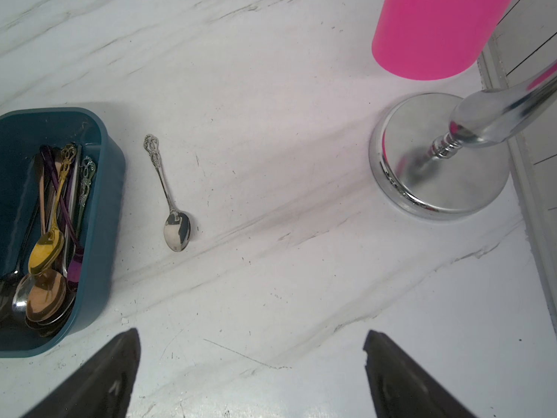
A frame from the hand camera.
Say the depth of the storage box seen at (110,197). about 0.271 m
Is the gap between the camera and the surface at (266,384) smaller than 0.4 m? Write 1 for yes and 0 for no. 1
